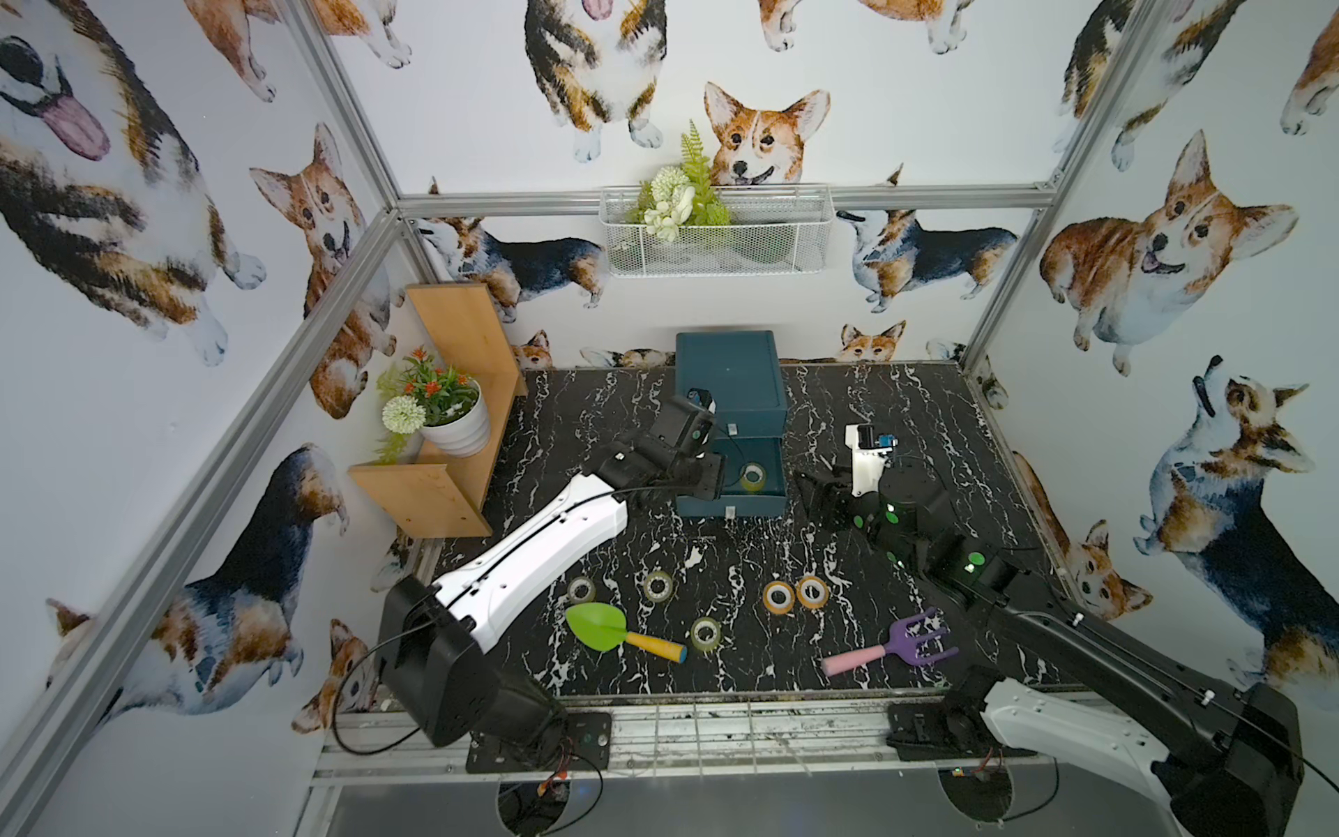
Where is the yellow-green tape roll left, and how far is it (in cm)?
(581, 590), 89.9 cm
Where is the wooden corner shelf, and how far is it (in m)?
(441, 494), 0.839 m
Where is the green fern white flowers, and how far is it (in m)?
(674, 197), 0.806 m
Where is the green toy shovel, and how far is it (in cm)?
(602, 626), 84.6 cm
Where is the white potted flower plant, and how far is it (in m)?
(420, 399), 0.888 m
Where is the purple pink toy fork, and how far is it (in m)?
(905, 644), 0.839 m
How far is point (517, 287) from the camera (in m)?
1.10
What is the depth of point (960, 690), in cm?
68.3
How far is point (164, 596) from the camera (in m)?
0.49
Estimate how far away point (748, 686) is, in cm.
80.3
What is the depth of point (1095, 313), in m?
0.90
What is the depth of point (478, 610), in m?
0.43
